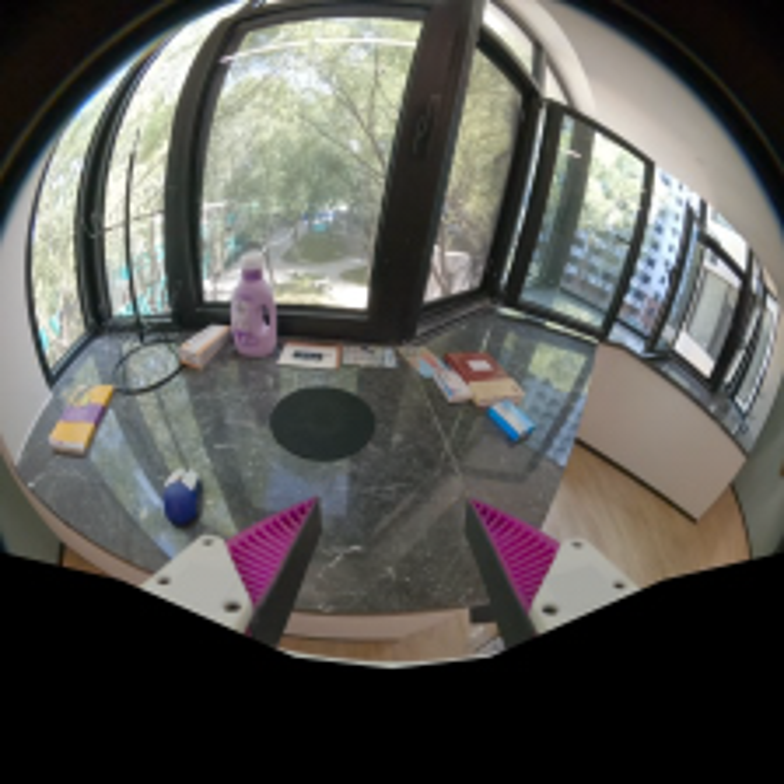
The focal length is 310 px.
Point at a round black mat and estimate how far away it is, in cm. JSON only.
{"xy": [320, 425], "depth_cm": 61.2}
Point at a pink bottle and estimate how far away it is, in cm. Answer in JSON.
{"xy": [253, 309], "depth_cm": 68.6}
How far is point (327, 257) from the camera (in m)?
0.780
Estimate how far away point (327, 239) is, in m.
0.749
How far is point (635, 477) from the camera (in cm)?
174.2
